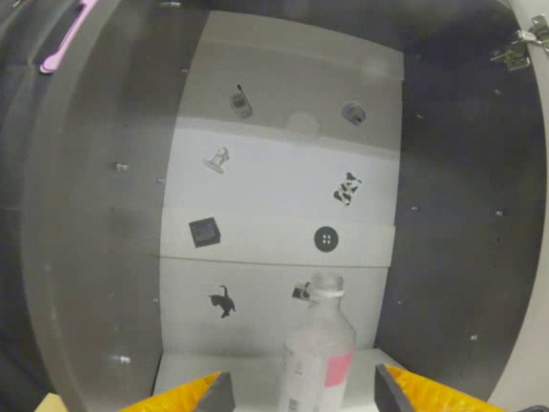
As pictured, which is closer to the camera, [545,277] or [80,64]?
[80,64]

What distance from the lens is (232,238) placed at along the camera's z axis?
0.422m

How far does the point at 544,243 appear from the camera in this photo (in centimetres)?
19.4

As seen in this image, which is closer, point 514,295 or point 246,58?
point 514,295

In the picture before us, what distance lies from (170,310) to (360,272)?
0.302 meters

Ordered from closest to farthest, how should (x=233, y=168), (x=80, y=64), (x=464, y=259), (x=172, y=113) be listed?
1. (x=80, y=64)
2. (x=464, y=259)
3. (x=172, y=113)
4. (x=233, y=168)

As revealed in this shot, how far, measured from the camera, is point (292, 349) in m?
0.221

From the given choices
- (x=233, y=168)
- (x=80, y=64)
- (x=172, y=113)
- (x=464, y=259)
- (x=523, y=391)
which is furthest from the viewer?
(x=233, y=168)

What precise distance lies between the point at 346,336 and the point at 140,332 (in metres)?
0.215

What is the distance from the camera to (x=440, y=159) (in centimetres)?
37.5

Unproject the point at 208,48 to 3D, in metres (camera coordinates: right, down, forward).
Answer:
(-0.112, -0.287, 0.420)

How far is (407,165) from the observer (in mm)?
456

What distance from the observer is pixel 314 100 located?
45.3 centimetres

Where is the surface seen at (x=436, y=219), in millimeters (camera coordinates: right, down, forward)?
(220, 19, 374)

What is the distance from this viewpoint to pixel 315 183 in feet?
1.469

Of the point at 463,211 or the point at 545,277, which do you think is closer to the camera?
the point at 545,277

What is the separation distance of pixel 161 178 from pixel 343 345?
0.300 meters

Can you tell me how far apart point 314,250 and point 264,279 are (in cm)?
8.9

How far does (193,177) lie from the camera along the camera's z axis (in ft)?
1.359

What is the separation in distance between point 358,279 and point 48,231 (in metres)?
0.440

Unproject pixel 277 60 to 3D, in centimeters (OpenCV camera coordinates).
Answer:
(0.0, -26.8, 44.2)

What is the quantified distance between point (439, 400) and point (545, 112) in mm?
301

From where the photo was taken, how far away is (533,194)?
0.715 ft
